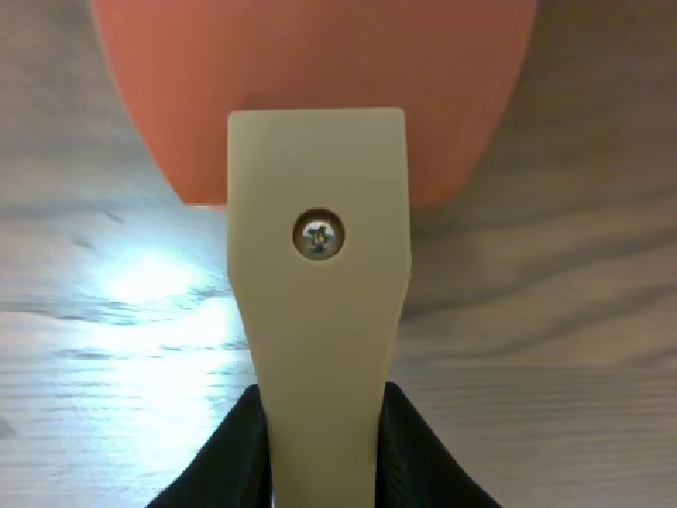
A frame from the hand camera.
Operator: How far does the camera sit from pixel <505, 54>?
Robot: 3.3 inches
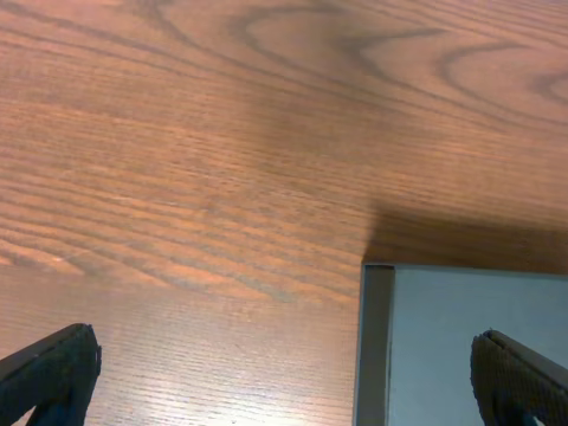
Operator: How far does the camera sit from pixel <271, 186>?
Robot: 13.7 inches
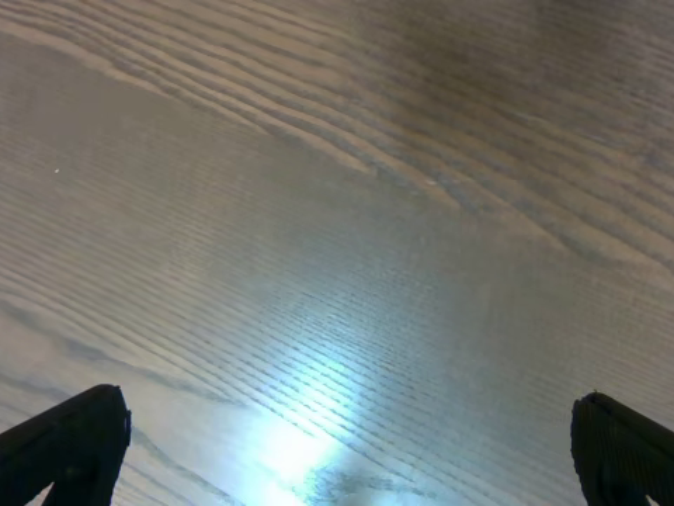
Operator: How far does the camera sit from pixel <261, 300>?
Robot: 12.5 inches
